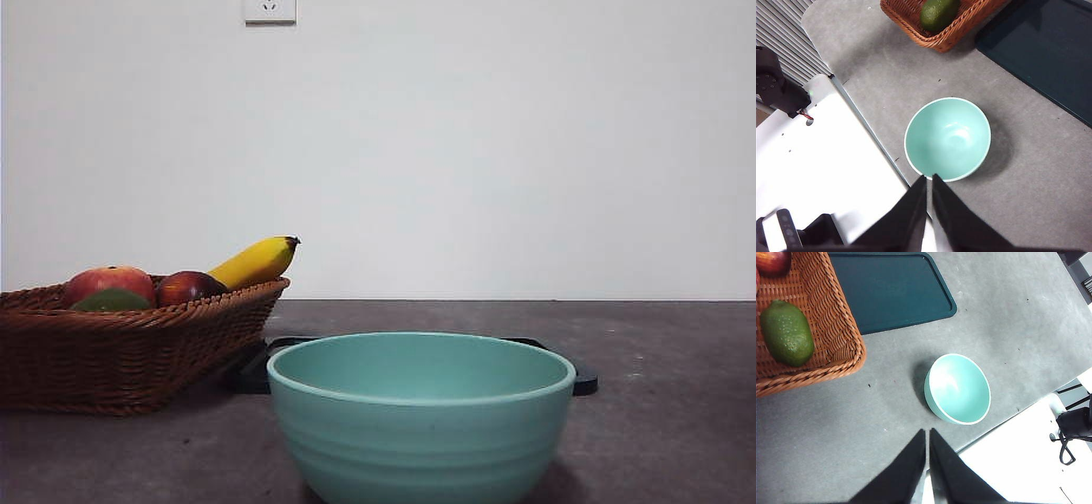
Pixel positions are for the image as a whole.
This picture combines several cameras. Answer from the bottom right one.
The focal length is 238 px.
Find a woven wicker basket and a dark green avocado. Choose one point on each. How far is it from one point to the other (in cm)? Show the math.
Woven wicker basket: at (835, 331), depth ≈ 33.4 cm
Dark green avocado: at (787, 331), depth ≈ 27.6 cm
Offset across the image ≈ 3.5 cm
Depth offset = 33.4 - 27.6 = 5.8 cm
Straight-line distance = √(offset across the image² + depth offset²) = √(3.5² + 5.8²) = 6.8 cm
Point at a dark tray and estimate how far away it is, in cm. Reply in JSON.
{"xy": [890, 286], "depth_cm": 45.9}
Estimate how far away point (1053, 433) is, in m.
0.535
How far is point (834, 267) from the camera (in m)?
0.413
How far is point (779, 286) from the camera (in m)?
0.347
